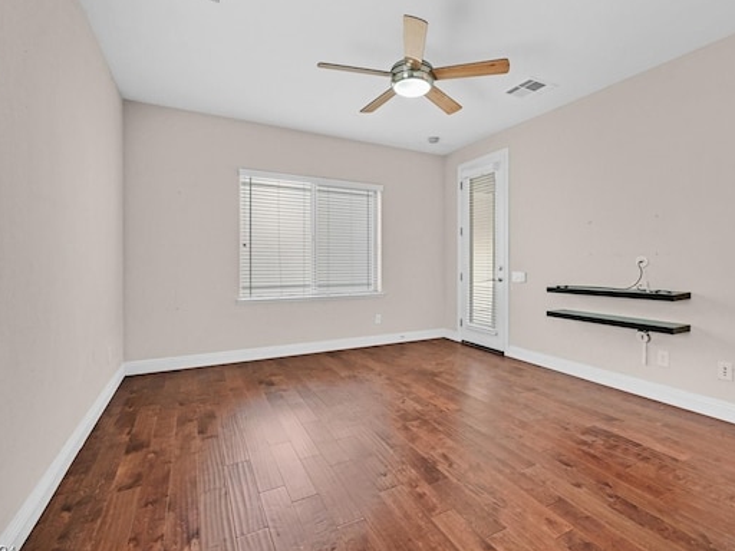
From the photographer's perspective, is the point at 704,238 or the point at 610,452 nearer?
the point at 610,452

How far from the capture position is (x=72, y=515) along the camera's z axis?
1873 mm

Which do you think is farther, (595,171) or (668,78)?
(595,171)

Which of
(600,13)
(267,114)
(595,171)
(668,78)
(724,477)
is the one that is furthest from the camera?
(267,114)

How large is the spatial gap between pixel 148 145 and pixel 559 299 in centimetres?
456

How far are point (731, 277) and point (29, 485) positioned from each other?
4.28 meters

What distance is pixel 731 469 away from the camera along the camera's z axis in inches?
80.2

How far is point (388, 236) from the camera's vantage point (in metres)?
5.37

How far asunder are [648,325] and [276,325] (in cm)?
377

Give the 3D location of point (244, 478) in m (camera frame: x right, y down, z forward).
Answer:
(-0.64, 1.08, 2.14)

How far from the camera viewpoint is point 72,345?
241 cm

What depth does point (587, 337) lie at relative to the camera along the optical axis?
365 centimetres

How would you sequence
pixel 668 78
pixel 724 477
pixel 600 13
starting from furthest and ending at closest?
pixel 668 78 > pixel 600 13 > pixel 724 477

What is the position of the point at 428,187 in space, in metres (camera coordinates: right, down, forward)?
(0.92, -1.32, 5.62)

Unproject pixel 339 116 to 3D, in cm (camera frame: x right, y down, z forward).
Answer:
(-30, -177, 424)

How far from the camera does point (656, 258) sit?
3084 millimetres

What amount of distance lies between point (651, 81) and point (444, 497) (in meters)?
3.60

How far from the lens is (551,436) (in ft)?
8.17

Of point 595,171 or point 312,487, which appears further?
point 595,171

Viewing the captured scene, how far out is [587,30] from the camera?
2.55 meters

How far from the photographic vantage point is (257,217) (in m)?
4.59

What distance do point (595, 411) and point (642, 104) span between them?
2.63 metres

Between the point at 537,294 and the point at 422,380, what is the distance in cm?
167
